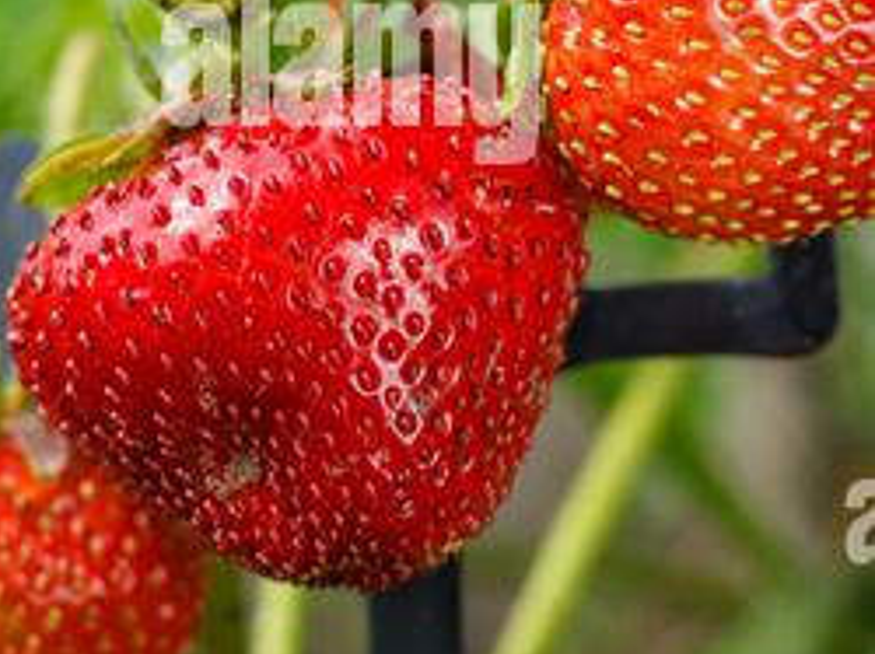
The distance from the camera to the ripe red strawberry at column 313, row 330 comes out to twenty-four centimetres.
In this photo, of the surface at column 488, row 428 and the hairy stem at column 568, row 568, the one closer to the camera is the surface at column 488, row 428.
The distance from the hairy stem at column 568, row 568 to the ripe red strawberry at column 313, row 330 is thirteen centimetres.
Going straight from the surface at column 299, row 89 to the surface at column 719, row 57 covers three centimetres.
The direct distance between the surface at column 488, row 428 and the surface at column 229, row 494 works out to two centimetres.
